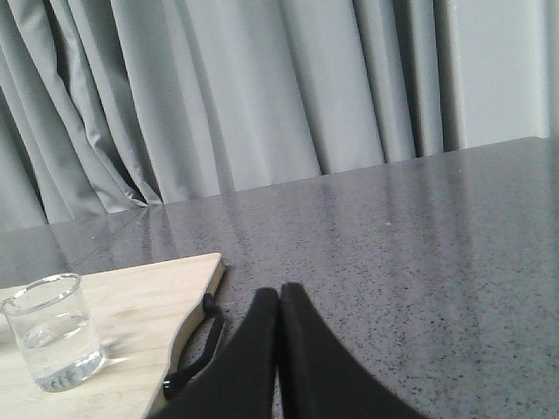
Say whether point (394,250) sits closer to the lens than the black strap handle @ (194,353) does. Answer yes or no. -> no
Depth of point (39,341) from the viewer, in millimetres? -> about 275 millimetres
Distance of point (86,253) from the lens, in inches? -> about 23.7 inches
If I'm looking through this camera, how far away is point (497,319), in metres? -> about 0.282 metres
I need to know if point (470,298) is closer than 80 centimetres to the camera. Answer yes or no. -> yes
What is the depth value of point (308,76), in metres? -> about 0.719 metres
